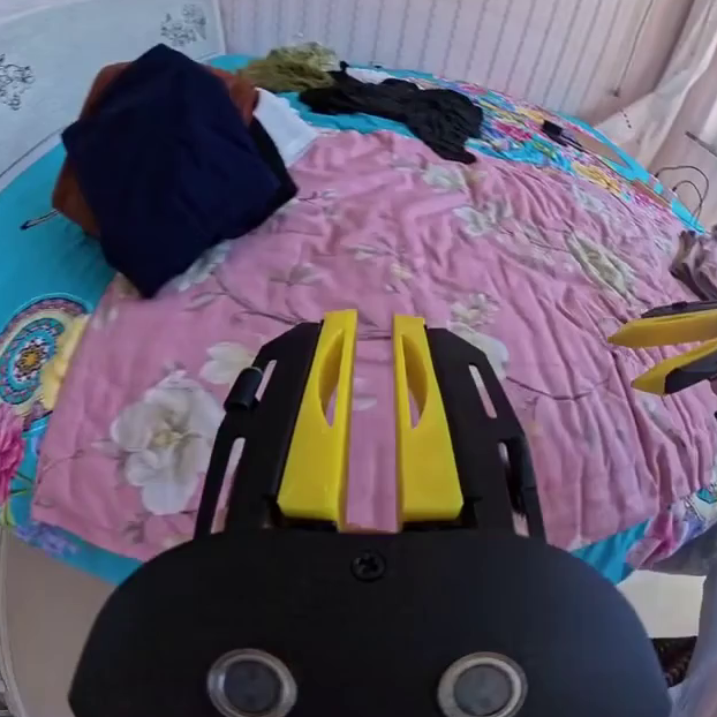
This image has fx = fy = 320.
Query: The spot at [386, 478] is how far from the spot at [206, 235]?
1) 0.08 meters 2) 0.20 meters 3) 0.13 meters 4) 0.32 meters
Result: 4)
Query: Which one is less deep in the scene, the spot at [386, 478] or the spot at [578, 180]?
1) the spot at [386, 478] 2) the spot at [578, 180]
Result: 1)
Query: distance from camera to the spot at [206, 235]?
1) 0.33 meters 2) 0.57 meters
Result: 1)
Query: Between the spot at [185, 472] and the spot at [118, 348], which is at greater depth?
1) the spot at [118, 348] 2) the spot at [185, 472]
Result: 1)
